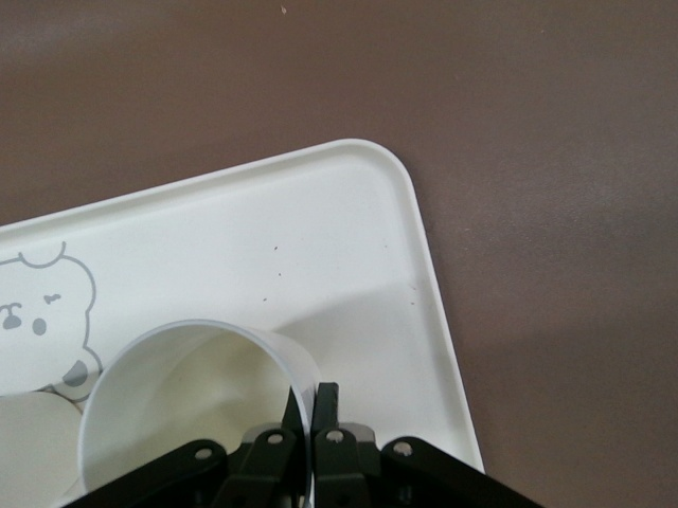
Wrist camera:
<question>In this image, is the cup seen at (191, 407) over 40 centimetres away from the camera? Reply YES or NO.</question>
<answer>NO</answer>
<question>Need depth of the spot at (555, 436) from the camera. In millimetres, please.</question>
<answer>I'd estimate 213 millimetres.</answer>
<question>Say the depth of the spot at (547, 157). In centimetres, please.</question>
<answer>Around 22.2 centimetres.</answer>
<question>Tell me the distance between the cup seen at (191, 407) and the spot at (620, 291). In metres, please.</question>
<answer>It's about 0.226 metres.</answer>
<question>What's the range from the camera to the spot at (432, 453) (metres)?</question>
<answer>It's about 0.108 metres away.</answer>
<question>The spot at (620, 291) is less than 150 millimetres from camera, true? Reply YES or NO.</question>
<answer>NO</answer>
